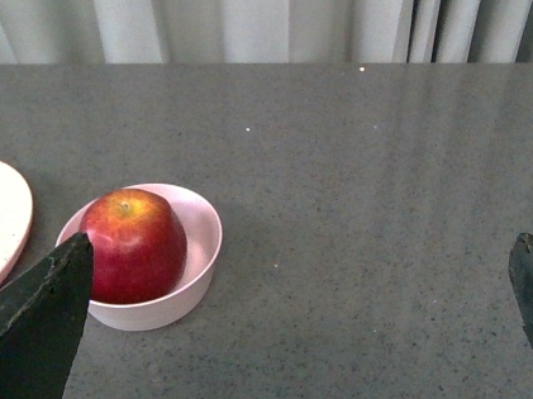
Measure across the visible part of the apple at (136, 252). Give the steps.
Real size ≈ 8.1 cm
Opposite edges: (124, 187), (145, 301)
Size in pixels = √((145 - 124)² + (301 - 187)²) = 116 px
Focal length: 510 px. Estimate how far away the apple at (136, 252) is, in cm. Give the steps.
Distance = focal length × real size / size in pixels = 510 × 8.1 / 116 = 35.6 cm
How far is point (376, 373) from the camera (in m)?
0.327
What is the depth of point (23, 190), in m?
0.455
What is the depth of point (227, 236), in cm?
43.1
